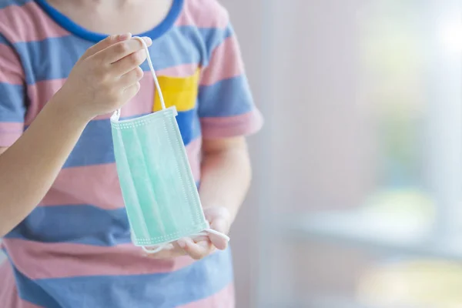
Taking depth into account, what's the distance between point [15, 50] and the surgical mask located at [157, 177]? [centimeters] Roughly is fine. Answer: 21 centimeters
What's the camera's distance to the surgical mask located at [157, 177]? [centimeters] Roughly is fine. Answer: 102 centimeters
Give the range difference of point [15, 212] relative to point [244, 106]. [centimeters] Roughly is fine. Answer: -23 centimeters
